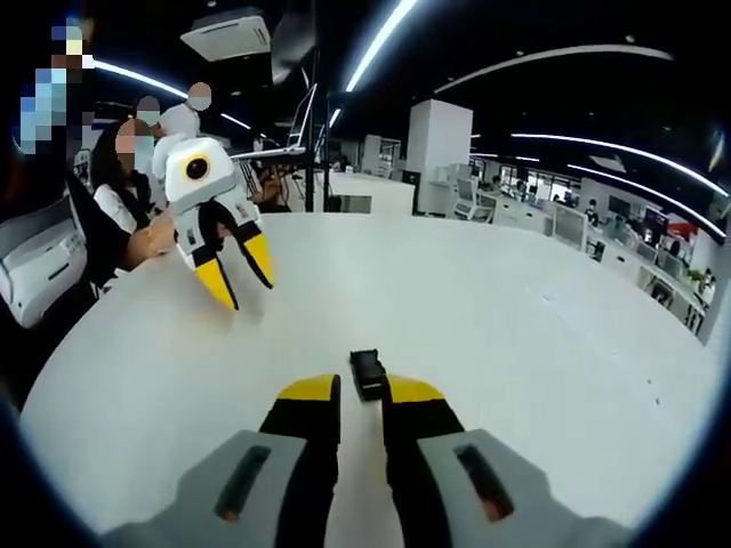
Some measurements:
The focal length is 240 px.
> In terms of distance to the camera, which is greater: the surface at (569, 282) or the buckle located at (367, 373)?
surface at (569, 282)
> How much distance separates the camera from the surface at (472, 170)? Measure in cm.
352.5
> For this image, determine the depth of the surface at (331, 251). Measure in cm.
36.3
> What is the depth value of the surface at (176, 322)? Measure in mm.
170
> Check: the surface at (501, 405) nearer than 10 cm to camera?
no
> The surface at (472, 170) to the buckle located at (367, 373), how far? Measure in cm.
422.0
